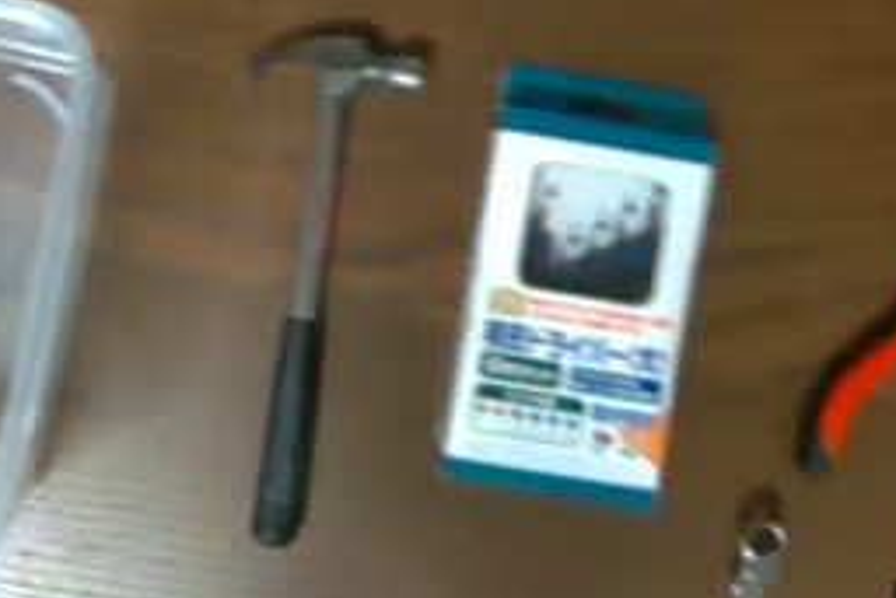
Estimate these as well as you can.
Question: Along the horizontal axis of the image, is the box seen at [600, 166] left or right of the hammer seen at [358, 61]?
Answer: right

Question: Judging by the image, which way, down or up, should the box seen at [600, 166] go to reach the hammer seen at [358, 61]?
Answer: up

Question: Is the box seen at [600, 166] slimmer than 20 cm? Answer yes or no.
Answer: Yes.

